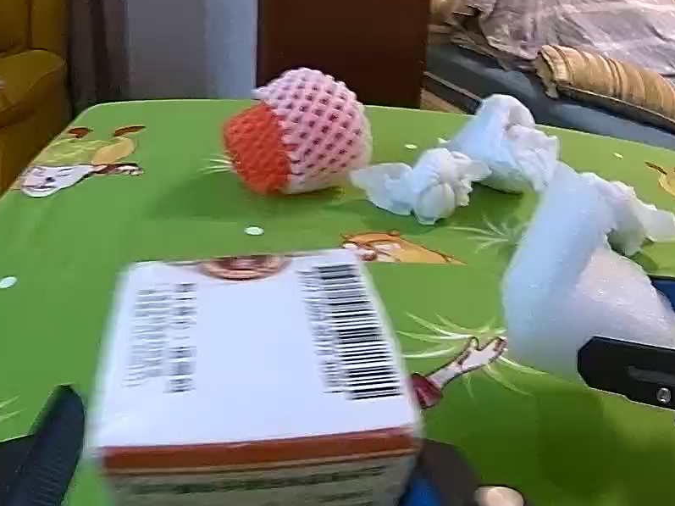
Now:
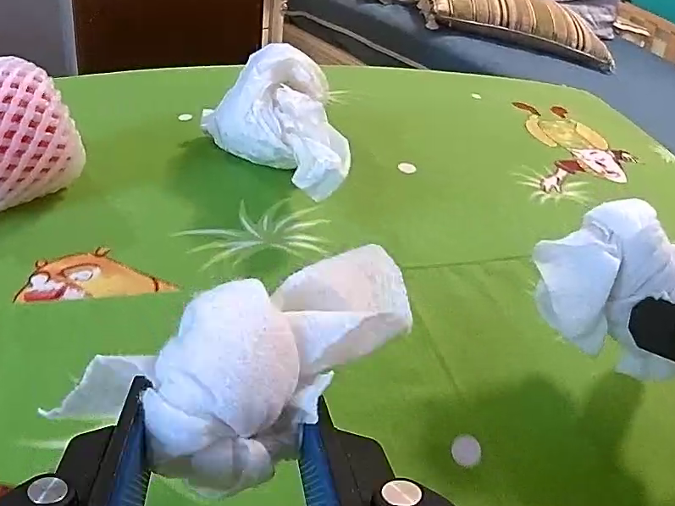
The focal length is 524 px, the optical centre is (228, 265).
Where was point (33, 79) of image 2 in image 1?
[342, 90]
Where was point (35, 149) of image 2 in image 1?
[343, 145]
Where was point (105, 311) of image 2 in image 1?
[420, 271]
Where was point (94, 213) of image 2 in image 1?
[374, 205]
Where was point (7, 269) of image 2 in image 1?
[317, 237]
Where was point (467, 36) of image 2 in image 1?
[582, 105]
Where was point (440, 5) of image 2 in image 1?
[560, 74]
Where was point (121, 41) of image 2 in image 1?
hidden
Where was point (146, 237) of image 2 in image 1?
[424, 227]
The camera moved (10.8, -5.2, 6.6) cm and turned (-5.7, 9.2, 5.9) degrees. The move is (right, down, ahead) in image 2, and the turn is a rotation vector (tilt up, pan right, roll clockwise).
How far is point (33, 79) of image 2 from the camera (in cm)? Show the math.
Same point in image 1: (342, 90)
Lens distortion: too large to triangulate
Depth by eye ≈ 24.1 cm
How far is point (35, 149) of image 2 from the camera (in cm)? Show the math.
Same point in image 1: (343, 145)
Lens distortion: too large to triangulate
Depth by eye ≈ 24.5 cm
